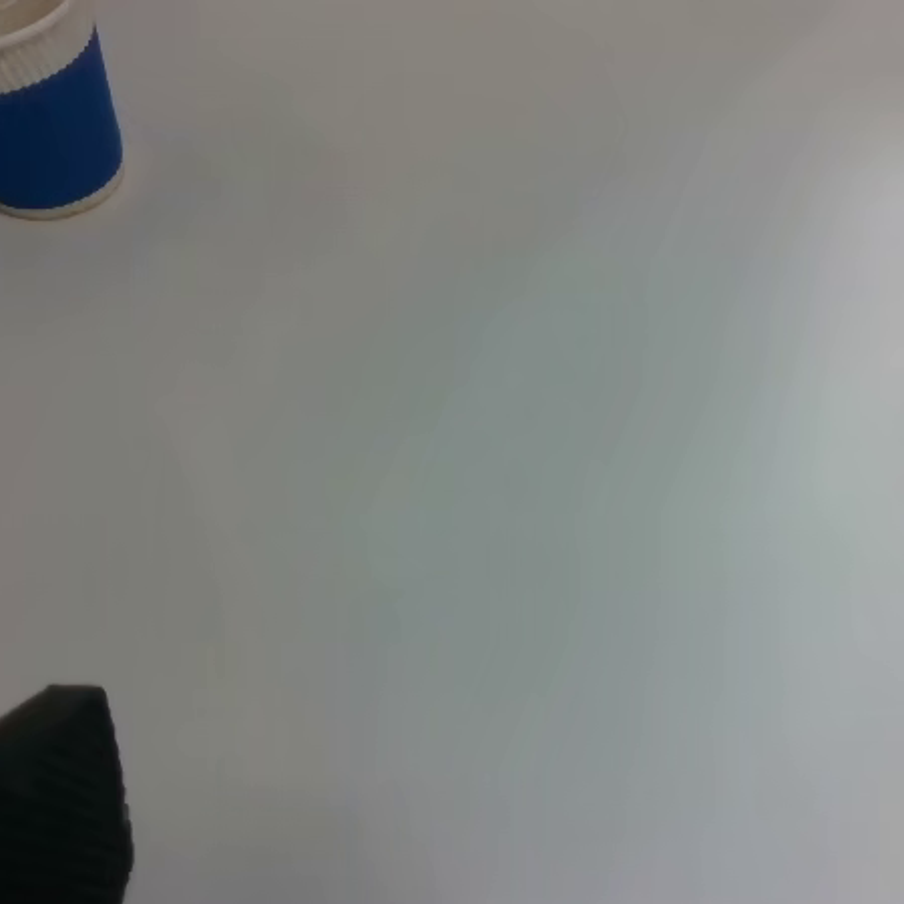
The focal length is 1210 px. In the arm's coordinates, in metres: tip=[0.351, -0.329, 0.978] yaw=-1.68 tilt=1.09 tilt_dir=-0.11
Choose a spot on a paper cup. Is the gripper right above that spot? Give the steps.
Paper cup: at (27, 109)
Going straight down, the gripper lands: below the image
Offset right in the image ≈ -0.211 m
Offset up in the image ≈ 0.355 m
Image right, in the arm's axes = (cos(yaw), sin(yaw)) = (cos(-1.68), sin(-1.68)) = (-0.109, -0.994)
Image up, in the arm's axes = (-sin(yaw), cos(yaw)) = (0.994, -0.109)
Move = offset right × image right + offset up × image up = -0.211 × (-0.109, -0.994) + 0.355 × (0.994, -0.109) = (0.376, 0.171) m
Goal = tip + move = (0.351, -0.329) + (0.376, 0.171) = (0.727, -0.158) m
Length of the move = √(0.376² + 0.171²) = 0.413 m
Lined up (within 0.02 m)? 0.413 ≥ 0.02, so no
